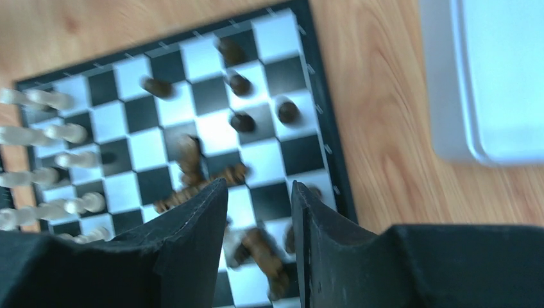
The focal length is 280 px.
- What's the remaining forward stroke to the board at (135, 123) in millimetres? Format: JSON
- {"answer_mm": 89}
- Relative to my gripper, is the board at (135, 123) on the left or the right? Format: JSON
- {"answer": "left"}
